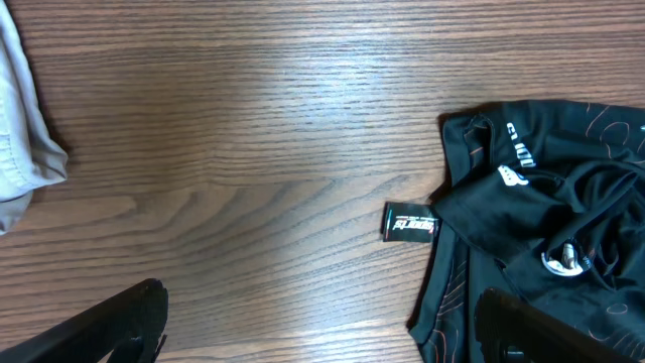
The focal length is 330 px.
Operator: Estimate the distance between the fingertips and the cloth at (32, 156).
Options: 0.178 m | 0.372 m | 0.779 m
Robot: 0.178 m
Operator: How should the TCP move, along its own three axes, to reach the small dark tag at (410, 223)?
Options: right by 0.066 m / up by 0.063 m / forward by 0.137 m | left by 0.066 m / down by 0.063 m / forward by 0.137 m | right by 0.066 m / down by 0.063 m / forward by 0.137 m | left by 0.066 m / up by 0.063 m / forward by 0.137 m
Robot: right by 0.066 m / down by 0.063 m / forward by 0.137 m
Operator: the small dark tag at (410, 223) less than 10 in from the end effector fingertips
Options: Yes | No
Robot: Yes
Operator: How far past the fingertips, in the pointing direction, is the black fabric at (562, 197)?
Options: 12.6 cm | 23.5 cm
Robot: 12.6 cm
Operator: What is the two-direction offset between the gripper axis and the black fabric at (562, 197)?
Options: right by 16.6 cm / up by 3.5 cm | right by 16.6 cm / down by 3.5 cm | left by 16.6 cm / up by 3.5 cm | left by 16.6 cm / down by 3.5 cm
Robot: right by 16.6 cm / down by 3.5 cm
